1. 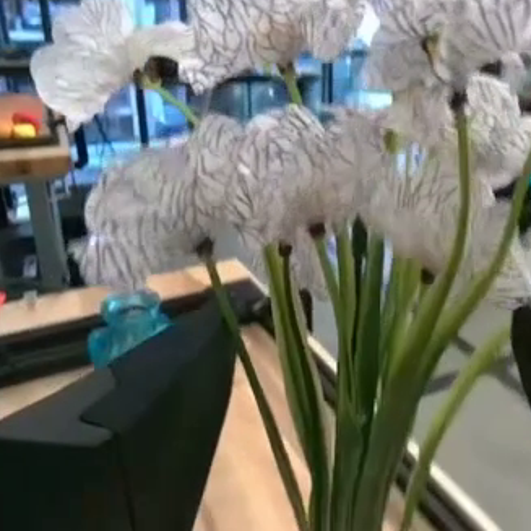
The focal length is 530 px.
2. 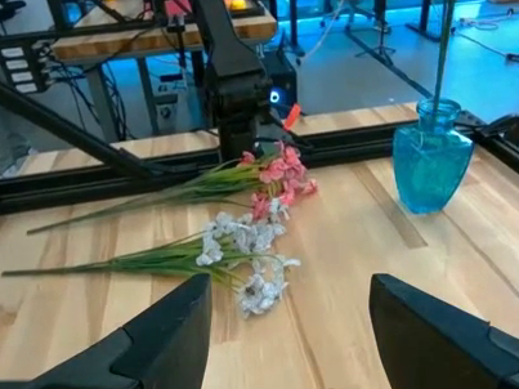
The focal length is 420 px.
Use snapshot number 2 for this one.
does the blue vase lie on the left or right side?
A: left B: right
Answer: B
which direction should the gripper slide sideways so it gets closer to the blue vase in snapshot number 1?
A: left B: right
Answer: A
